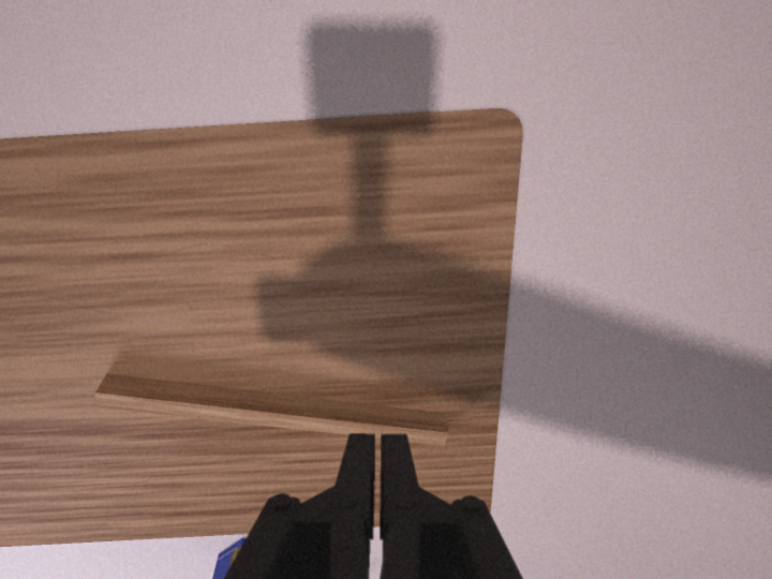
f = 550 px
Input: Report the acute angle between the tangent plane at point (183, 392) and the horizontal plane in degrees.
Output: 90
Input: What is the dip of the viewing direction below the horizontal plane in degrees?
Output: 56
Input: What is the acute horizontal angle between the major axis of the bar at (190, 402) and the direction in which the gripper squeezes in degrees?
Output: 10
